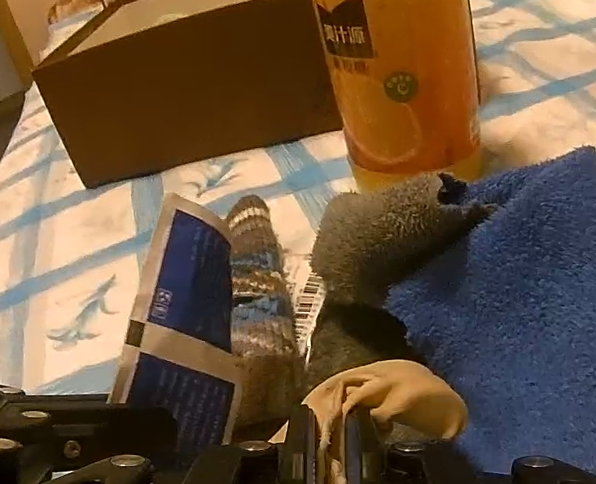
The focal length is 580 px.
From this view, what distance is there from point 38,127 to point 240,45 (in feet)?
1.341

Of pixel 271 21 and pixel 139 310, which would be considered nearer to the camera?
pixel 139 310

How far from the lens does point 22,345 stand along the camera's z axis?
1.108ft

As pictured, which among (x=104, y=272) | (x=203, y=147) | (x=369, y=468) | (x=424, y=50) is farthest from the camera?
(x=203, y=147)

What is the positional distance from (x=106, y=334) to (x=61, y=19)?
56.74 inches

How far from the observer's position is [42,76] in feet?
1.395

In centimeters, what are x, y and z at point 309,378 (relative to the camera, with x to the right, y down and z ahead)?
(0.5, 5.7, 23.8)

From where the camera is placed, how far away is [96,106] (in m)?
0.440

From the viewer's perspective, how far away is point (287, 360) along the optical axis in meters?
0.228

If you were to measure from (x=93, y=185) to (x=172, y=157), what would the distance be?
3.18 inches

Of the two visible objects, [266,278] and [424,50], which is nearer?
[266,278]

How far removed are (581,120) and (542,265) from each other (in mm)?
252

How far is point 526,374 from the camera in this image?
0.181 m

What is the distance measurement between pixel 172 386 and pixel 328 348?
3.47 inches

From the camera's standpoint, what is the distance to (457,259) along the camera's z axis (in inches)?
8.06

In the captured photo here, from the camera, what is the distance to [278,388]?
0.728ft

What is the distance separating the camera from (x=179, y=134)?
453 mm

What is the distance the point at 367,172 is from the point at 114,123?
0.726 ft

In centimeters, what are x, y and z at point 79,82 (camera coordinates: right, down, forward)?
(-17.3, -12.7, 42.7)

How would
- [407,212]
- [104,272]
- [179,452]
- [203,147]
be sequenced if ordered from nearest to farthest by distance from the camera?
1. [179,452]
2. [407,212]
3. [104,272]
4. [203,147]

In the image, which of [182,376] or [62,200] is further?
[62,200]

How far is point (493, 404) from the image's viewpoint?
0.623ft

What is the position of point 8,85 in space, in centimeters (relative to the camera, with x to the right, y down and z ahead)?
(-152.7, -84.1, 272.6)
